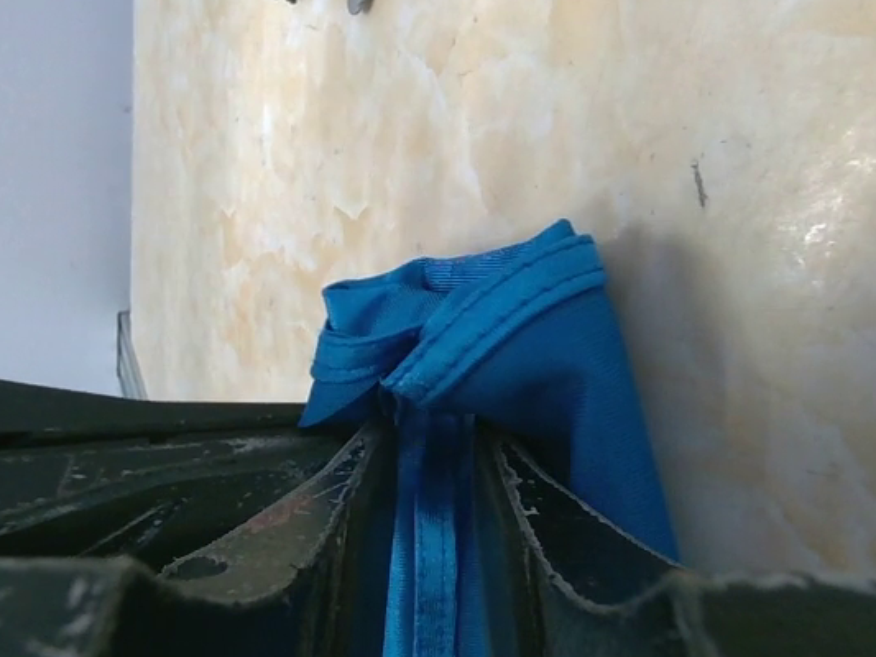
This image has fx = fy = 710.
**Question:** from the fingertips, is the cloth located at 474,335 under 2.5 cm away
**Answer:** No.

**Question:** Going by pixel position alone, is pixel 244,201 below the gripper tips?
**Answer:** No.

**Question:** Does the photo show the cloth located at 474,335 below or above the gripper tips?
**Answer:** Above.

